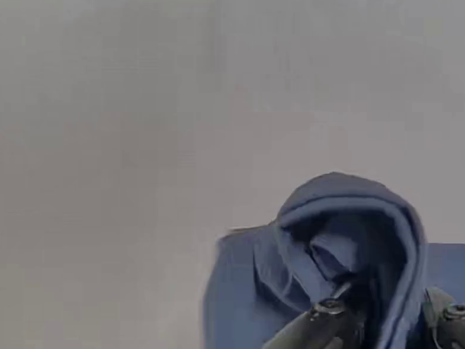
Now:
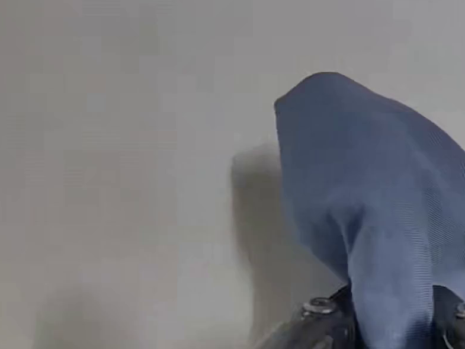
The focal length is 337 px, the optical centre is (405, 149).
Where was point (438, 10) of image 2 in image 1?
[430, 41]
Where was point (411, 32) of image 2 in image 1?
[393, 77]
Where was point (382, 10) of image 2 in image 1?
[360, 63]
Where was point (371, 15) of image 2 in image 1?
[346, 72]
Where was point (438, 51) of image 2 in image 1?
[425, 89]
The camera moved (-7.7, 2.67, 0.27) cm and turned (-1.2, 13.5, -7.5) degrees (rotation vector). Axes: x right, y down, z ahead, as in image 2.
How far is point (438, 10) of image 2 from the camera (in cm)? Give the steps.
Match in image 1: (430, 41)
Lens distortion: too large to triangulate
Depth by eye ~ 35.0 cm
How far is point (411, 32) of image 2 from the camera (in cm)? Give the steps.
Match in image 1: (393, 77)
Lens distortion: small
Without the rotation = (393, 77) rotated by (1.2, -13.5, 7.5) degrees = (322, 61)
Shift in x = 322 - 411 = -89 px
Pixels from centre = 322 - 405 = -83 px
Depth = (focal length * move right - pixels from centre * move ahead) / shift = (337 * (-7.7) - (-83) * 0.27) / (-89) = (-2594.9 - (-22.41)) / (-89) = -2572.49 / (-89) = 28.9 cm
